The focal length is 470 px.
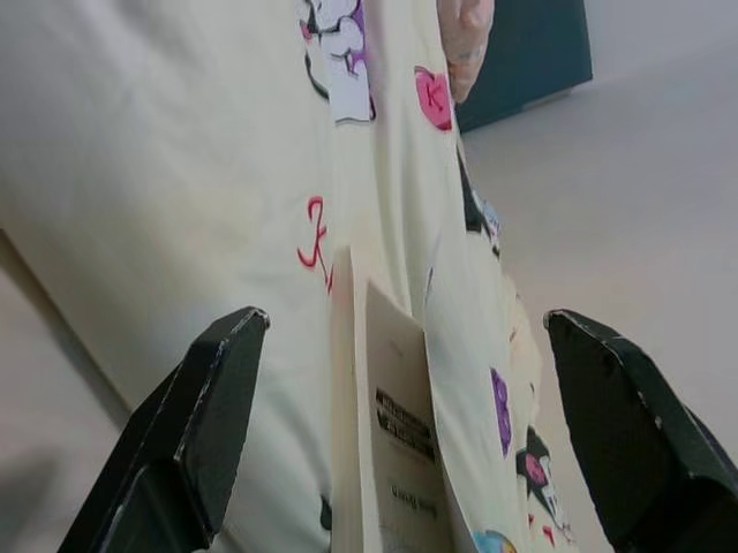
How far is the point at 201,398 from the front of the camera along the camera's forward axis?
0.249ft

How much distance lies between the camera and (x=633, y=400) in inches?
3.07

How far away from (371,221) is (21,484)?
9.97 inches

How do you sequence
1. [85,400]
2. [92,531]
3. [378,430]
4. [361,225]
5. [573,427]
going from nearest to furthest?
1. [92,531]
2. [573,427]
3. [85,400]
4. [378,430]
5. [361,225]

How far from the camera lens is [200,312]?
13.2 centimetres

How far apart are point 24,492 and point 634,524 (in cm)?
14.5

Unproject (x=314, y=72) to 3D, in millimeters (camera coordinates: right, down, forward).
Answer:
(-35, -119, 273)

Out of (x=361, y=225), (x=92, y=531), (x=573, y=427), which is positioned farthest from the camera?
(x=361, y=225)

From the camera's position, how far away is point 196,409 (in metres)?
0.074

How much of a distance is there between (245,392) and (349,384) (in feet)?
0.417

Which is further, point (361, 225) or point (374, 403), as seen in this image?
point (361, 225)

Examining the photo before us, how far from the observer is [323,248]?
213 mm

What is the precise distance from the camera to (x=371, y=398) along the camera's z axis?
9.13 inches

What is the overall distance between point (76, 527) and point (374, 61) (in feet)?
1.364

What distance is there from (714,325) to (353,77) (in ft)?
2.770

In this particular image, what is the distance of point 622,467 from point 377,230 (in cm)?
27.9

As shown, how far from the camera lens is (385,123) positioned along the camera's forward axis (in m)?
0.403

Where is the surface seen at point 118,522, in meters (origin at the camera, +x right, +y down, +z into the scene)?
(-0.033, 0.032, 0.061)

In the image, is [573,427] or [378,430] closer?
[573,427]

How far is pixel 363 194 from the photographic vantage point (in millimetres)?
337

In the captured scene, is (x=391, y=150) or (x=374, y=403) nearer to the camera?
(x=374, y=403)

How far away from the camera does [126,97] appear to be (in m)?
0.119

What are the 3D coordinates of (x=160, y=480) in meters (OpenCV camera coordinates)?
(-0.031, 0.030, 0.068)
